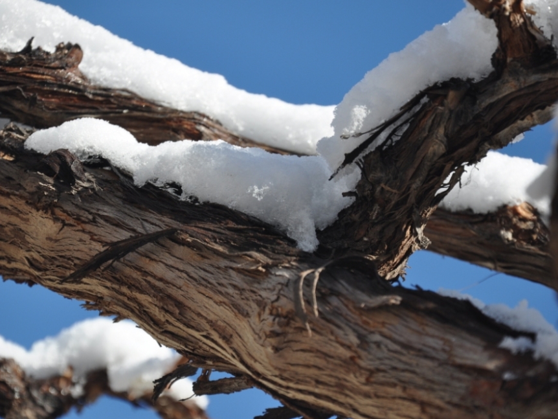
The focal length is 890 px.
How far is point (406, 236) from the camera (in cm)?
43.3
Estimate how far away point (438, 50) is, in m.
0.409
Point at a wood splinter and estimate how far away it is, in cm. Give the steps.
Location: (116, 253)
Edge pixels: (59, 282), (177, 228)
Span in the image = √((177 − 59)² + (282 − 228)²) = 130 px
True span ≈ 6.0 cm
Depth = focal length × true span / span in the image = 890 × 6.0 / 130 = 41.1 cm
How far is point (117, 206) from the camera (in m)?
0.428
